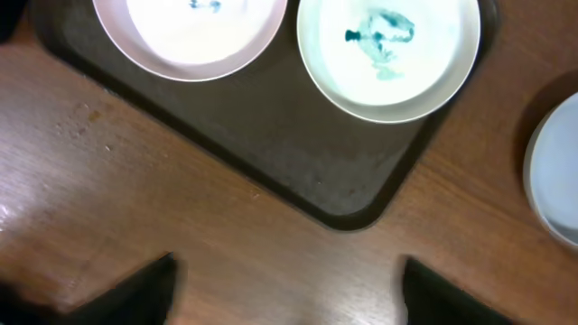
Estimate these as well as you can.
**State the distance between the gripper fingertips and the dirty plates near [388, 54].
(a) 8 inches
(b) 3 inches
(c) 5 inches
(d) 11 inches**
d

